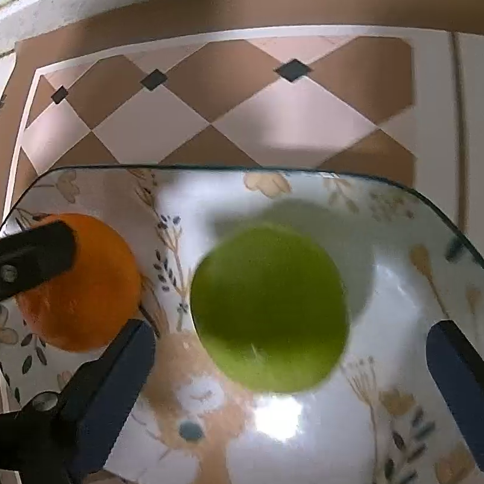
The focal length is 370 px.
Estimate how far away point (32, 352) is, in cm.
17.8
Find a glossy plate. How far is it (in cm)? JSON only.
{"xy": [443, 451], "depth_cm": 12.3}
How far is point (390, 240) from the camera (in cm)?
14.3
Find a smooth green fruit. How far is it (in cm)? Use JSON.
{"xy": [270, 306], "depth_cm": 11.3}
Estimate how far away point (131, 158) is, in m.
0.191
